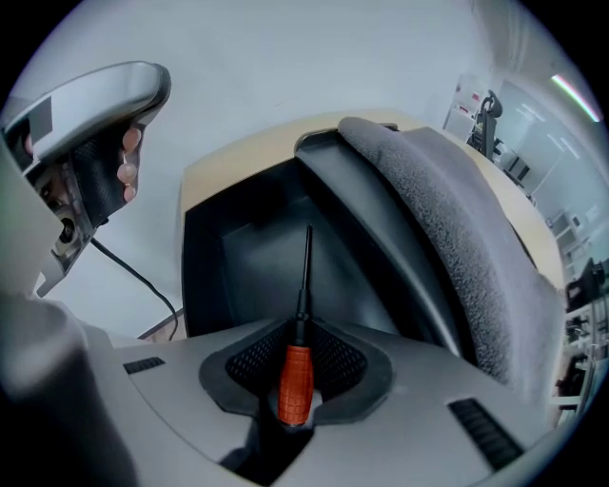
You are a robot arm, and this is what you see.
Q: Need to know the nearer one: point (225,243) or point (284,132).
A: point (225,243)
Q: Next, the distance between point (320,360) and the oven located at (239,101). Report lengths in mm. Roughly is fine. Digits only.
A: oven not found
